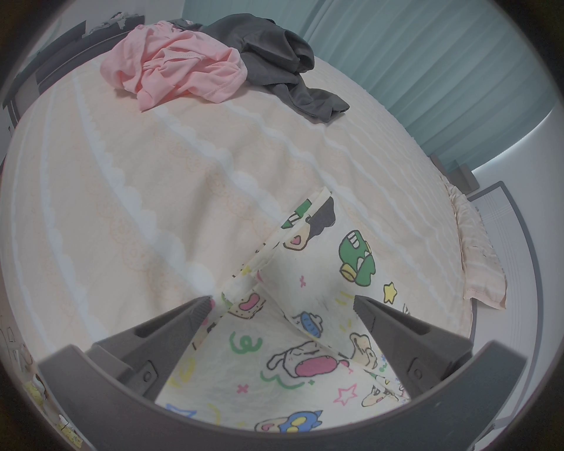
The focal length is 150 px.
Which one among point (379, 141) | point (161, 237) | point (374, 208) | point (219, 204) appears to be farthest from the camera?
point (379, 141)

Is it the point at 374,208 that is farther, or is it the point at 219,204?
the point at 374,208

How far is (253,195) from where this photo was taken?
121 mm

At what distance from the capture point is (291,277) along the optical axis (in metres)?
0.098

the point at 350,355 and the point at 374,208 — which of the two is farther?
the point at 374,208

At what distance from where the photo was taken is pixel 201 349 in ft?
0.222

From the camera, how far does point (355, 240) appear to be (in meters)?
0.122

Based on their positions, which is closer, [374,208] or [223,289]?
[223,289]

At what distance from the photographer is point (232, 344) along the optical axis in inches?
2.97

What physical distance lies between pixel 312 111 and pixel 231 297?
249 mm

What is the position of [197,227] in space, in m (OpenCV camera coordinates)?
(-0.058, 0.001, 0.097)

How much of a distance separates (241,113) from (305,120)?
95 millimetres

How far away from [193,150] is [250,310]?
0.451 feet

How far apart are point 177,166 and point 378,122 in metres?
0.566

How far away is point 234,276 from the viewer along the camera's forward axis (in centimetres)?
9.5

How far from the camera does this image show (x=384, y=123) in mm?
429

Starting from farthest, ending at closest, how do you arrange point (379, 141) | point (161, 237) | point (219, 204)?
point (379, 141), point (219, 204), point (161, 237)

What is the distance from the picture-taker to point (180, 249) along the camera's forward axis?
8.8cm

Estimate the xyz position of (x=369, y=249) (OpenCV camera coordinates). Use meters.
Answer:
(0.080, 0.022, 0.127)

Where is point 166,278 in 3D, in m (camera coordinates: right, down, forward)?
(-0.072, 0.033, 0.078)

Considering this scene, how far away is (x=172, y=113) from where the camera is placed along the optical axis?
0.121m

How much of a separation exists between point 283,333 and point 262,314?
0.020 metres

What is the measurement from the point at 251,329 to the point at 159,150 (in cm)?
16.0
